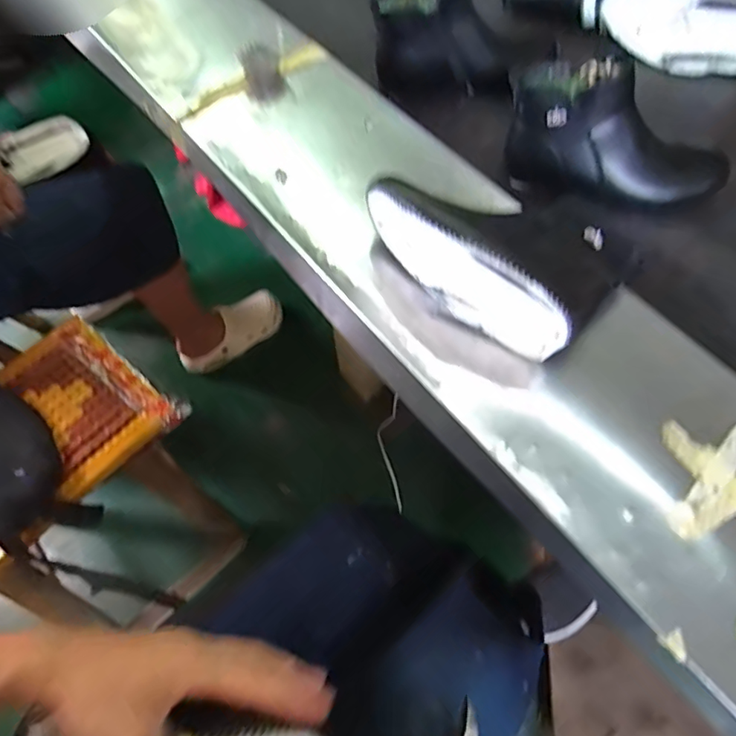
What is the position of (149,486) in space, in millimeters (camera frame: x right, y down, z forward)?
(-394, 214, 951)

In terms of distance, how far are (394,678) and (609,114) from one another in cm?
61.1

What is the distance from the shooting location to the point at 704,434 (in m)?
0.448

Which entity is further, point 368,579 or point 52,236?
point 52,236

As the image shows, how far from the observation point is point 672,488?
424 millimetres

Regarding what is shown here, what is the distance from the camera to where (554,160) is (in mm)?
598

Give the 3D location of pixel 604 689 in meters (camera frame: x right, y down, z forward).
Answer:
(0.390, 0.532, 0.872)

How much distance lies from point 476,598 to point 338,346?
2.075ft

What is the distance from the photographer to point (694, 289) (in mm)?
562

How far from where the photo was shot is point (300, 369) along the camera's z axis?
128.7 centimetres

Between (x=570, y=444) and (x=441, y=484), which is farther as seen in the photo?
(x=441, y=484)

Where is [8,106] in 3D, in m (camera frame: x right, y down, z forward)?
(-1.134, -0.825, 1.664)

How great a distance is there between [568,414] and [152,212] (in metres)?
0.724

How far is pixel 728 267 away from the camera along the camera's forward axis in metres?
0.564

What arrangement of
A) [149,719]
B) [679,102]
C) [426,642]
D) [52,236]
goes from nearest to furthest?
[149,719] → [426,642] → [679,102] → [52,236]

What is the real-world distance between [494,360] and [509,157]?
0.278 m

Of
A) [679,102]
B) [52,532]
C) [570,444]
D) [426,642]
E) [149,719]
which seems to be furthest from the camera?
[52,532]

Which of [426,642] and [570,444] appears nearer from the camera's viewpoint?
[570,444]

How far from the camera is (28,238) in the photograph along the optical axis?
2.565 ft

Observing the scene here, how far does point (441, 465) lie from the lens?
1.203 m

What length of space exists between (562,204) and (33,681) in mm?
562

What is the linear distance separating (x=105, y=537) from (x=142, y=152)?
115.9cm

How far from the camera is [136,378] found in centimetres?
76.2
